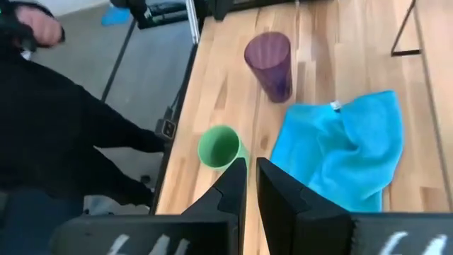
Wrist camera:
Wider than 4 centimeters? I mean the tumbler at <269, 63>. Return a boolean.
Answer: true
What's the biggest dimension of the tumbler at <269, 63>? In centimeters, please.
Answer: A ruler laid along the tumbler at <269, 63> would read about 14.6 centimeters.
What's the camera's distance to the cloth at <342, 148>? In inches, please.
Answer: The estimated depth of the cloth at <342, 148> from the camera is 17.9 inches.
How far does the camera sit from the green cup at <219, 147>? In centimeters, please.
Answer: From the viewpoint of this photo, the green cup at <219, 147> is 49.7 centimeters away.
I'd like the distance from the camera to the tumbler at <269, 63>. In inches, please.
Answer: The tumbler at <269, 63> has a depth from the camera of 17.3 inches.
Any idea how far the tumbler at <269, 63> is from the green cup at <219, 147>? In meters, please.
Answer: distance from the tumbler at <269, 63> to the green cup at <219, 147> is roughly 0.202 meters
